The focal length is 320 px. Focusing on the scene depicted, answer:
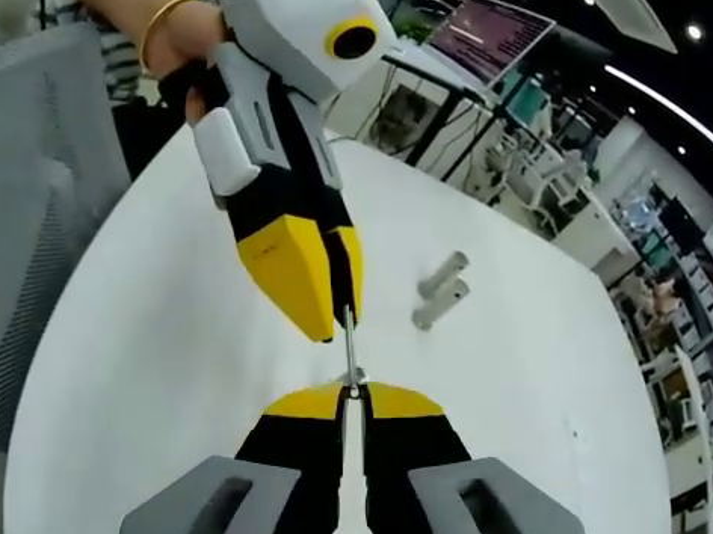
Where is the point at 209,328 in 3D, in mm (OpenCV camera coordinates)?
(-108, 47, 217)

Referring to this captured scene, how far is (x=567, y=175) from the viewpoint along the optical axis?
302.0cm

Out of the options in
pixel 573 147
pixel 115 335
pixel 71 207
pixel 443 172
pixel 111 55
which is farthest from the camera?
pixel 573 147

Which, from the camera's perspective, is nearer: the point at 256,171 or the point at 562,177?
the point at 256,171

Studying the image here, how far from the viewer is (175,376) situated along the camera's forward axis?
0.182 m

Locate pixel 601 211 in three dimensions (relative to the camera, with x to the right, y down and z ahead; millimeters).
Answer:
(2653, -533, 2667)

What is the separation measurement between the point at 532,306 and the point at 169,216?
1.740 feet

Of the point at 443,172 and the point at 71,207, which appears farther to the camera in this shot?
the point at 443,172

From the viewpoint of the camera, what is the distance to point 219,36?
117 mm

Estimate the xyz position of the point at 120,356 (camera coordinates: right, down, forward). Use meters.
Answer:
(-0.158, 0.064, 0.167)

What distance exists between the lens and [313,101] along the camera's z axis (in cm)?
16.8

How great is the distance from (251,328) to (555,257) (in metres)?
0.755

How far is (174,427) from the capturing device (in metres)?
0.161

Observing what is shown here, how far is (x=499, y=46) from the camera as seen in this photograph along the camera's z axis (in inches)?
20.34

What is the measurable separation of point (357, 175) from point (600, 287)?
0.892 metres

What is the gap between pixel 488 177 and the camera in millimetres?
2462

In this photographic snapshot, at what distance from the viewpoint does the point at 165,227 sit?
24.6cm

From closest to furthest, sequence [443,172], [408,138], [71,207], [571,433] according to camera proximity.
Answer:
[71,207], [571,433], [443,172], [408,138]

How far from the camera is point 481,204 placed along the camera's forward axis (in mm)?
633

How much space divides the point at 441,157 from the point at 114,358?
2.227m

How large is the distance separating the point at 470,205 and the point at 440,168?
5.513 feet

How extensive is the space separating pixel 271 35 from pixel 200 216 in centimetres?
20.7

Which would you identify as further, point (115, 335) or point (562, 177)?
point (562, 177)
